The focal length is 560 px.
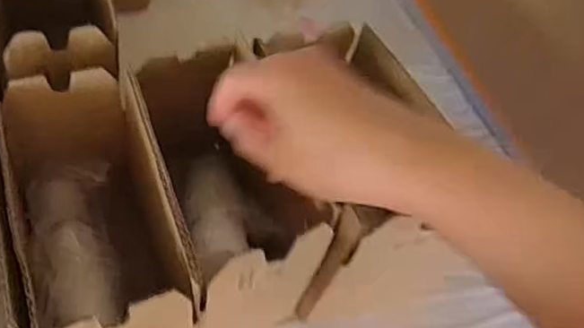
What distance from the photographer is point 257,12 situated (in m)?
0.72

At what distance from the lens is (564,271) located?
0.26 m

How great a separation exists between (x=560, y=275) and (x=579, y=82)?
323 mm

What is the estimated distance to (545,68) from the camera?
562 millimetres

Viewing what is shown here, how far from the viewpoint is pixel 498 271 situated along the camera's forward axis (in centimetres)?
26.5

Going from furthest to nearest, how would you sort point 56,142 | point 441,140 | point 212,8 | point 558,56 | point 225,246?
1. point 212,8
2. point 558,56
3. point 56,142
4. point 225,246
5. point 441,140

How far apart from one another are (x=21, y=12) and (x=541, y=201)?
573 mm

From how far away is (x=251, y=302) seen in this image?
49.0 centimetres

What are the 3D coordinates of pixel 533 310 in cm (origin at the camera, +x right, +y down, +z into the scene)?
(9.6, 5.9, 27.1)

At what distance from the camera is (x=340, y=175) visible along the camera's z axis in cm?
26.8

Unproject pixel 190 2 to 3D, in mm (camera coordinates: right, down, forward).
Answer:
(-132, -213, 715)

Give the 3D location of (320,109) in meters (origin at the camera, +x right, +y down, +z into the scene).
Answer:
(0.012, -0.026, 0.268)

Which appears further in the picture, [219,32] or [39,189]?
[219,32]

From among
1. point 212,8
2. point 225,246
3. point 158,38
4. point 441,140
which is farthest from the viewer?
point 212,8

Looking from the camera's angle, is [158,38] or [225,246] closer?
[225,246]

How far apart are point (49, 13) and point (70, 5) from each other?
2.7 centimetres

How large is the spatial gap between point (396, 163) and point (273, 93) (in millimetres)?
69

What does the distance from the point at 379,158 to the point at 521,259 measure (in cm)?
6.7

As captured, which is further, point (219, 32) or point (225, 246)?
point (219, 32)

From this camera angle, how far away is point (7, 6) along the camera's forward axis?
58.9 centimetres

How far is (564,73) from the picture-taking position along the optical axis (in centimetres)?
54.5

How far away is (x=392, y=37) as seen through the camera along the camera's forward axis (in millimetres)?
752
